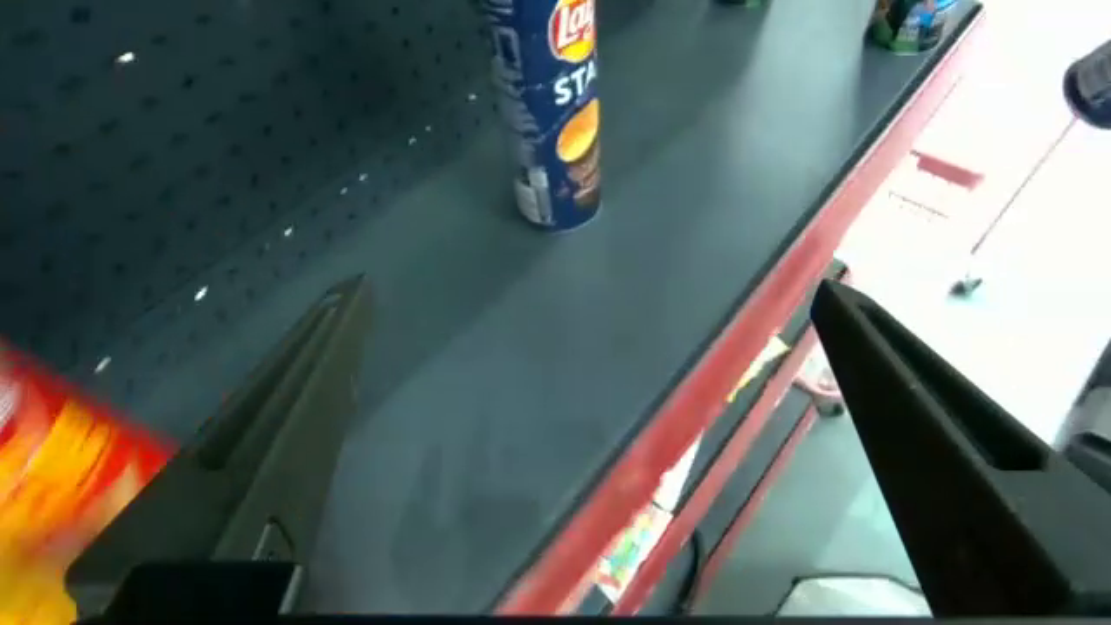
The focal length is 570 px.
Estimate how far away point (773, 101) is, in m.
0.532
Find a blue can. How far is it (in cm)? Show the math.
Pixel: (554, 120)
Edge pixels: (504, 116), (599, 111)
Apparent size = sqrt((599 - 504)^2 + (116 - 111)^2) = 95 px
True size: about 6.3 cm
Distance from the camera = focal length * true size / apparent size = 570 * 6.3 / 95 = 37.8 cm
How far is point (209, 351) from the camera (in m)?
0.421
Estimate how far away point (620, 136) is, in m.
0.528
